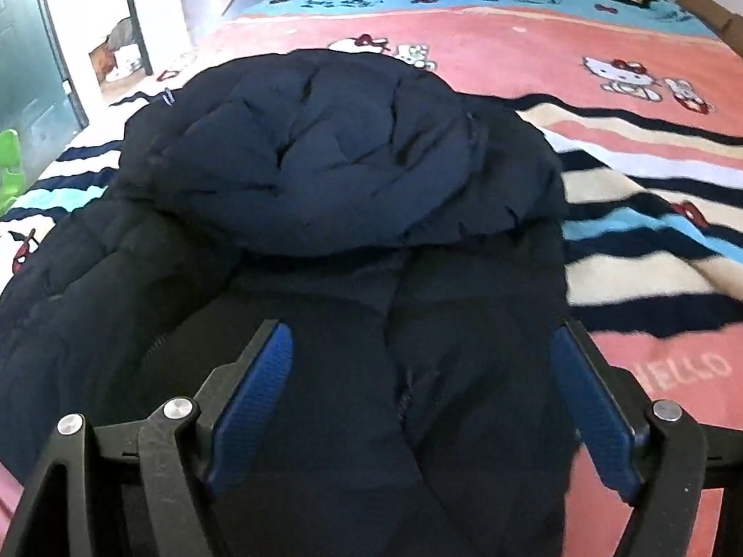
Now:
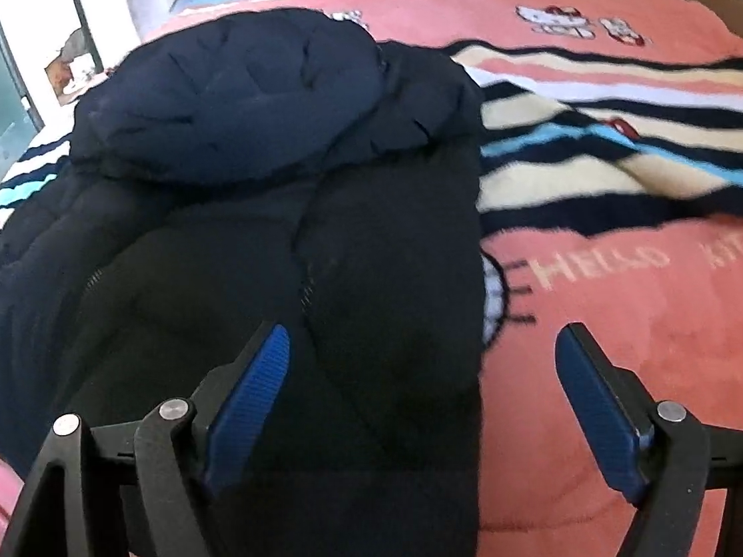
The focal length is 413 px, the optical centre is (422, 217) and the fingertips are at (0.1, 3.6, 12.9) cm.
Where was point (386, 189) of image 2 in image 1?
[477, 284]
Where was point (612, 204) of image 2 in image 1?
[683, 305]
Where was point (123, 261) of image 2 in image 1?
[186, 330]
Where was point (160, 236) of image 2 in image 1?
[227, 305]
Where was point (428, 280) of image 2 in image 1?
[529, 399]
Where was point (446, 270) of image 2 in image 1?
[545, 387]
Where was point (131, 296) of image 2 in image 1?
[195, 369]
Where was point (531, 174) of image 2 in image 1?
[611, 268]
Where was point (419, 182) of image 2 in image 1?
[511, 278]
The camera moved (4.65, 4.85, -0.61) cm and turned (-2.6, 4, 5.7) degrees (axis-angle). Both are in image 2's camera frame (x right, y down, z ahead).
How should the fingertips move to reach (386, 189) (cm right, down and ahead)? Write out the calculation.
Same point in image 1: (477, 284)
Lens distortion: small
With the camera's turn undone = (477, 284) rotated by (2.6, -4, -5.7) degrees = (453, 260)
Shift in y = 260 − 189 = 71 px
Pixels from centre = 260 − 217 = 43 px
Depth = (focal length × move down − pixels from centre × move ahead) / shift = (413 × 4.85 − 43 × (-0.61)) / 71 = (2003.05 − (-26.23)) / 71 = 2029.28 / 71 = 28.6 cm
Right of the camera = (x − centre x) × depth / focal length = (386 − 422) × 28.6 / 413 = -2.5 cm
Down from the camera = (y − centre y) × depth / focal length = (189 − 217) × 28.6 / 413 = -1.9 cm
From the fingertips = (right, down, depth) − fingertips = (-2.5, -1.9, 28.6) − (0.1, 3.6, 12.9) = (-2.6, -5.5, 15.7) cm
Between the fingers? no
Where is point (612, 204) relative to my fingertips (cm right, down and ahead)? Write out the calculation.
Same point in image 1: (683, 305)
Lens distortion: too large to triangulate
Depth ≈ 30.3 cm
Right of the camera ≈ 15.0 cm
Down from the camera ≈ -1.0 cm
From the fingertips = (right, down, depth) − fingertips = (15.0, -1.0, 30.3) − (0.1, 3.6, 12.9) = (14.9, -4.6, 17.4) cm
Between the fingers? no
